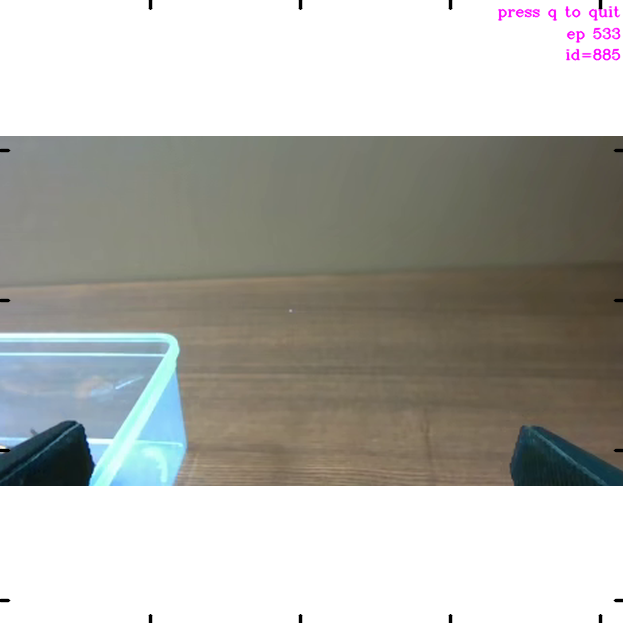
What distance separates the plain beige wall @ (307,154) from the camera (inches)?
around 22.2in
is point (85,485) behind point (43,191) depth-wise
no
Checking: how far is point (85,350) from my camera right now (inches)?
around 12.6in
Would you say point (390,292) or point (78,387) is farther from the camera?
point (390,292)
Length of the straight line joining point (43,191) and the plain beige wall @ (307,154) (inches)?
around 15.0in
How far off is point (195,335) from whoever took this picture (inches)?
around 20.0in
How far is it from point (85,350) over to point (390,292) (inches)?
around 14.8in
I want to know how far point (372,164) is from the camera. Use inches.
around 22.4in
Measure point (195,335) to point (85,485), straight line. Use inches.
around 16.6in
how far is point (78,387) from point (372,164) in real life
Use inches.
around 16.9in
